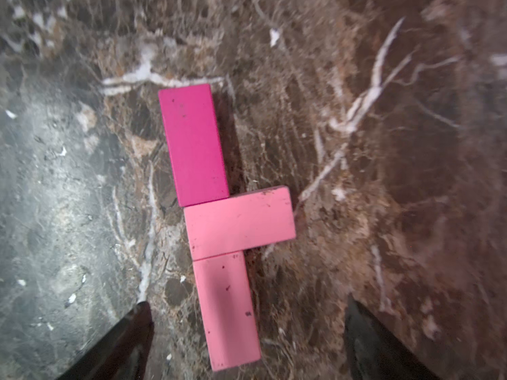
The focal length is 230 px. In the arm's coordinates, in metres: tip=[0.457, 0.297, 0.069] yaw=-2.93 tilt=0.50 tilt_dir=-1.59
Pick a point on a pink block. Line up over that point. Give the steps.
Pink block: at (227, 311)
Going straight down, the gripper lands at: (240, 277)
Offset right in the picture ≈ -0.007 m
Offset up in the picture ≈ -0.018 m
Picture right, in the arm's axes = (cos(yaw), sin(yaw)) = (cos(-2.93), sin(-2.93)) = (-0.978, -0.210)
Picture up, in the arm's axes = (-sin(yaw), cos(yaw)) = (0.210, -0.978)
Move = offset right × picture right + offset up × picture up = -0.007 × (-0.978, -0.210) + (-0.018) × (0.210, -0.978) = (0.003, 0.019) m
New position = tip + move = (0.457, 0.297) + (0.003, 0.019) = (0.460, 0.316) m
Distance to move = √(0.003² + 0.019²) = 0.019 m
Already lined up (within 0.02 m)? 0.019 < 0.02, so yes
